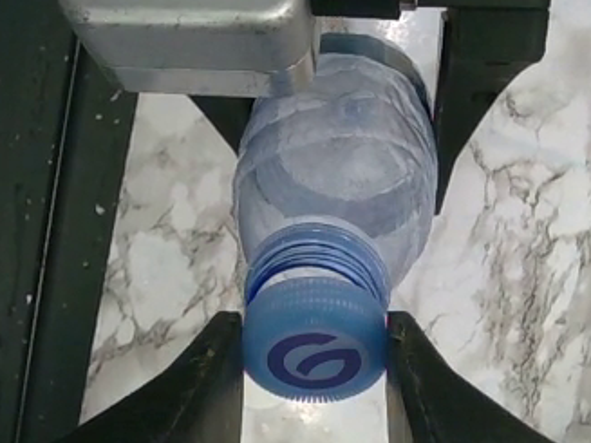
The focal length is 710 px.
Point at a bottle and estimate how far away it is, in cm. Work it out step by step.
Position in the image: (335, 183)
Opposite edges: (237, 217), (431, 217)
Size in the image = 431 - 237 = 194 px
Actual size ~ 5.6 cm
Distance = focal length * actual size / size in the image = 710 * 5.6 / 194 = 20.5 cm
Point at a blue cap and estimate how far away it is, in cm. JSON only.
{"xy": [315, 337], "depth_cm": 13.7}
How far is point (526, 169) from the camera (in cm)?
41.7
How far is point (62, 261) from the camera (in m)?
0.408
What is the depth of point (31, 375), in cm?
42.3
